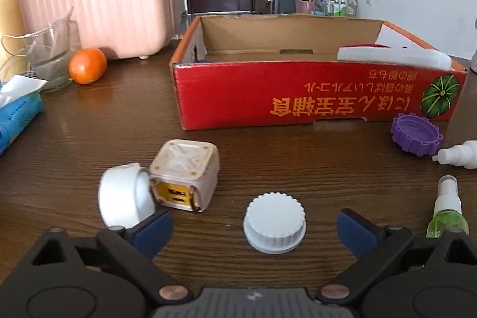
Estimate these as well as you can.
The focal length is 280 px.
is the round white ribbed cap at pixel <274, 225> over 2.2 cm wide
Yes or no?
Yes
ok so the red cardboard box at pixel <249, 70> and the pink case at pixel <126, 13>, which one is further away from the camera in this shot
The pink case
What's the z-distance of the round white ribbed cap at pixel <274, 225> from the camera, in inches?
Around 6.4 in
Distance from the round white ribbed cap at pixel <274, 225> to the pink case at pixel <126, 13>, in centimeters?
Around 40.3 cm
